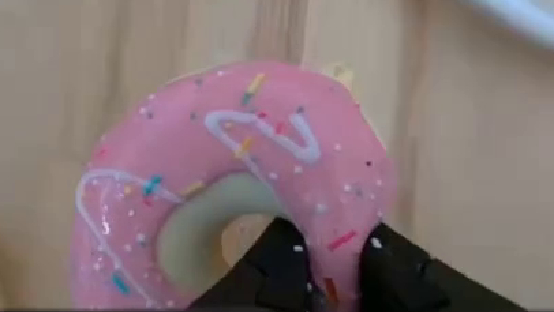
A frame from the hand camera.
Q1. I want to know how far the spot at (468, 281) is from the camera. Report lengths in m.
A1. 0.065 m.

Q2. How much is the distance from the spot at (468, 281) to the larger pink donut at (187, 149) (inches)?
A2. 2.3 in.

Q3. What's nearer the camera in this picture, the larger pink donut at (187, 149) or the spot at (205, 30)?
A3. The larger pink donut at (187, 149).

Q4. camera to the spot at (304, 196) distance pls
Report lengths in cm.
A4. 8.7 cm.

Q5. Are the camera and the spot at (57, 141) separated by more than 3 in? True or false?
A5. True.

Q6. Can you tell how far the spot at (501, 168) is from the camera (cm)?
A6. 17.2 cm.

